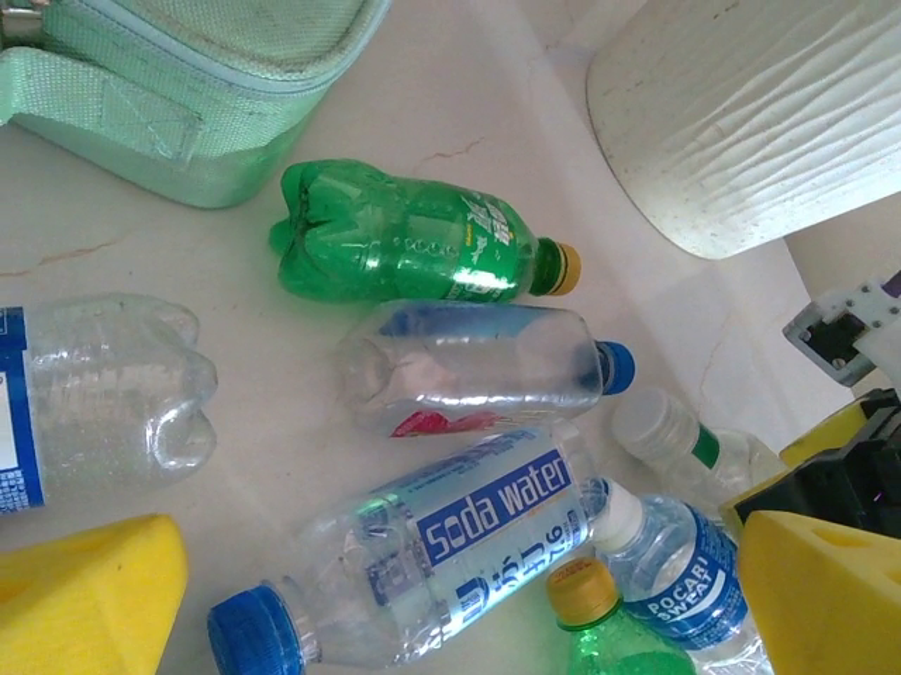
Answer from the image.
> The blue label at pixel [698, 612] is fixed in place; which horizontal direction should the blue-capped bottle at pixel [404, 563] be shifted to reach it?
right
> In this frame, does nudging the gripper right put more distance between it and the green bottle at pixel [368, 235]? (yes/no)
yes
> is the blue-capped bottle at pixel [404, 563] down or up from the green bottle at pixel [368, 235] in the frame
down
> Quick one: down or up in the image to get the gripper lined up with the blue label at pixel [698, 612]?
down
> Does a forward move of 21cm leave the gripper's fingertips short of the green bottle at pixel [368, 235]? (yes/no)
no
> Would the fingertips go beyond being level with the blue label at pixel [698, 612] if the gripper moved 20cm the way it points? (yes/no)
yes
